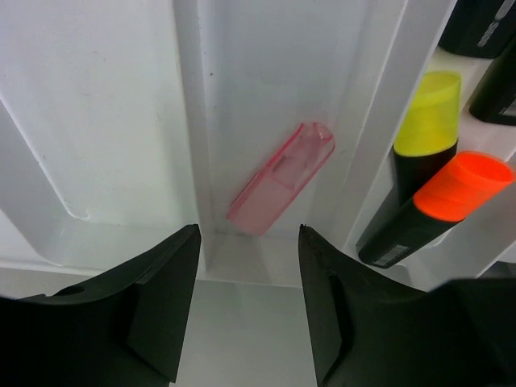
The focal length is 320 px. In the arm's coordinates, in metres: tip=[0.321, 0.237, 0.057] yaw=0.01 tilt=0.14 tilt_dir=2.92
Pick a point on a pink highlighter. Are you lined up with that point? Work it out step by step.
Pink highlighter: pixel (275, 187)
Where the gripper would land: (256, 185)
Error right in the image ~ 0.010 m
Error up in the image ~ -0.001 m
Image right, in the arm's axes = (cos(yaw), sin(yaw)) = (cos(0.01), sin(0.01)) = (1.000, 0.010)
Image up, in the arm's axes = (-sin(yaw), cos(yaw)) = (-0.010, 1.000)
Move = error right * image right + error up * image up = 0.010 * (1.000, 0.010) + (-0.001) * (-0.010, 1.000) = (0.010, -0.001) m
Goal = tip + move = (0.321, 0.237) + (0.010, -0.001) = (0.331, 0.236) m
Distance to move = sqrt(0.010**2 + (-0.001)**2) = 0.010 m
Lined up (within 0.02 m)? 0.010 < 0.02, so yes
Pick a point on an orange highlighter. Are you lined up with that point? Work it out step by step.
Orange highlighter: pixel (473, 176)
Where the gripper would land: (256, 185)
Error right in the image ~ 0.091 m
Error up in the image ~ 0.034 m
Image right, in the arm's axes = (cos(yaw), sin(yaw)) = (cos(0.01), sin(0.01)) = (1.000, 0.010)
Image up, in the arm's axes = (-sin(yaw), cos(yaw)) = (-0.010, 1.000)
Move = error right * image right + error up * image up = 0.091 * (1.000, 0.010) + 0.034 * (-0.010, 1.000) = (0.091, 0.035) m
Goal = tip + move = (0.321, 0.237) + (0.091, 0.035) = (0.412, 0.272) m
Distance to move = sqrt(0.091**2 + 0.035**2) = 0.097 m
Lined up (within 0.02 m)? 0.097 >= 0.02, so no
